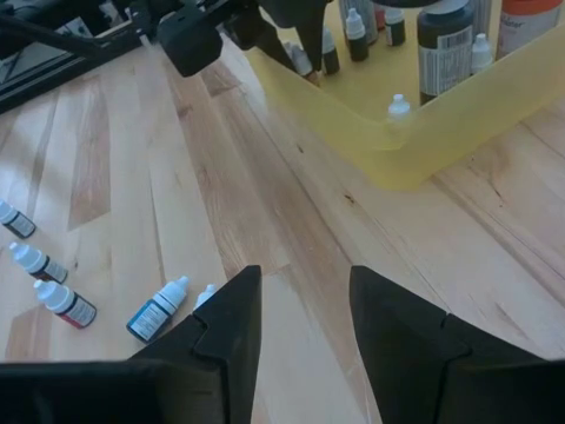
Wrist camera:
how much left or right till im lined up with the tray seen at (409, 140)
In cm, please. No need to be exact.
About 7 centimeters to the right.
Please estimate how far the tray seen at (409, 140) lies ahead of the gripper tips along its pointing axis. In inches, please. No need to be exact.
Roughly 5 inches.
